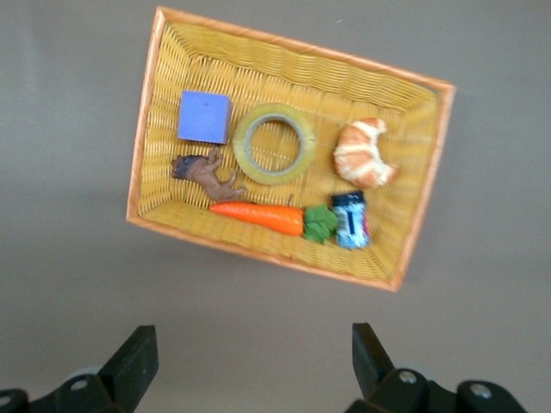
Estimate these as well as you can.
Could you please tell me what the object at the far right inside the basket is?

A toy croissant

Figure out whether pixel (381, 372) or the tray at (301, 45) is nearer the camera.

Pixel (381, 372).

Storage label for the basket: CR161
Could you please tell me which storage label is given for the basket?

The storage label given for the basket is CR161.

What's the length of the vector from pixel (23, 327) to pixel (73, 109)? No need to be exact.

The distance is about 36 cm.

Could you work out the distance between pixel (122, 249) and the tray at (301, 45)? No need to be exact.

40 cm or so.

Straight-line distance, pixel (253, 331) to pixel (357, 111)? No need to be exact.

Approximately 37 cm.

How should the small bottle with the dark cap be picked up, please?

Gently, around its sides

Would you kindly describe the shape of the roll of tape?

It is shaped like a round ring with a hole in the middle.

